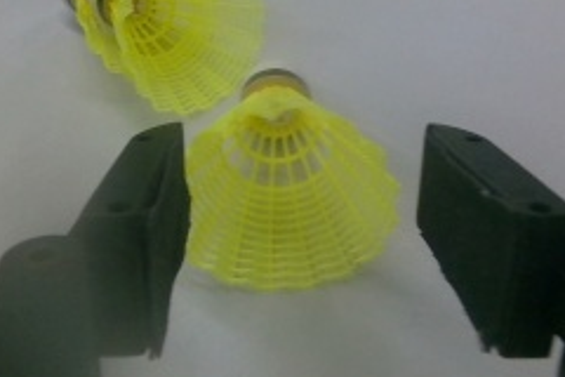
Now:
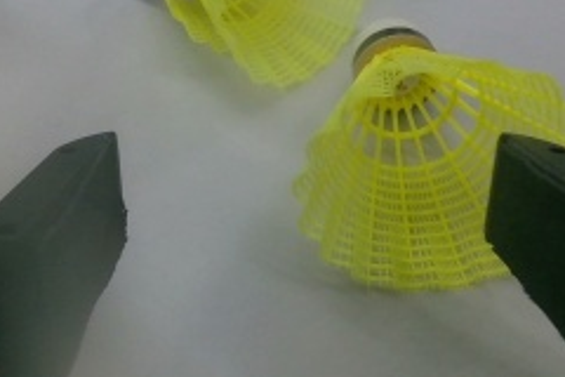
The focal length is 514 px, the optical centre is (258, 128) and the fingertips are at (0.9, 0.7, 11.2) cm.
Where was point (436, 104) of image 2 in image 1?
[306, 136]
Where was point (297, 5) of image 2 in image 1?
[206, 42]
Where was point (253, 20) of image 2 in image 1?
[167, 53]
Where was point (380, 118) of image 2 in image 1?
[259, 145]
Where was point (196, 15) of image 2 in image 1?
[116, 47]
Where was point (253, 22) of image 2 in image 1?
[166, 55]
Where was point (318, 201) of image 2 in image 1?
[192, 214]
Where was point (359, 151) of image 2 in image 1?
[235, 172]
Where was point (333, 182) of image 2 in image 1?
[206, 198]
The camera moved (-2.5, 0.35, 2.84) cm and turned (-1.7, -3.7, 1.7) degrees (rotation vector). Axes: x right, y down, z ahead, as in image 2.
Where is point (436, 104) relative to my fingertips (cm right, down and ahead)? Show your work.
In image 1: (306, 136)
Lens distortion: small
Without the rotation = (306, 136) rotated by (1.7, 3.7, -1.7) degrees = (340, 119)
Parallax in x = 340 − 436 = -96 px
Pixels from centre = 340 − 258 = 82 px
Depth = (focal length × move right − pixels from centre × move ahead) / parallax = (514 × (-2.5) − 82 × 2.84) / (-96) = (-1285 − 232.88) / (-96) = -1517.88 / (-96) = 15.8 cm
Right of the camera = (x − centre x) × depth / focal length = (436 − 258) × 15.8 / 514 = 5.5 cm
Down from the camera = (y − centre y) × depth / focal length = (104 − 128) × 15.8 / 514 = -0.7 cm
Offset = (right, down, depth) − fingertips = (5.5, -0.7, 15.8) − (0.9, 0.7, 11.2) = (4.6, -1.4, 4.6) cm
Between the fingers? no
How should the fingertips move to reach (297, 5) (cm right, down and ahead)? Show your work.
In image 1: (206, 42)
Lens distortion: small
Without the rotation = (206, 42) rotated by (1.7, 3.7, -1.7) degrees = (236, 28)
Parallax in x = 236 − 297 = -61 px
Pixels from centre = 236 − 258 = -22 px
Depth = (focal length × move right − pixels from centre × move ahead) / parallax = (514 × (-2.5) − (-22) × 2.84) / (-61) = (-1285 − (-62.48)) / (-61) = -1222.52 / (-61) = 20.0 cm
Right of the camera = (x − centre x) × depth / focal length = (297 − 258) × 20.0 / 514 = 1.5 cm
Down from the camera = (y − centre y) × depth / focal length = (5 − 128) × 20.0 / 514 = -4.8 cm
Offset = (right, down, depth) − fingertips = (1.5, -4.8, 20.0) − (0.9, 0.7, 11.2) = (0.6, -5.5, 8.8) cm
Between the fingers? no
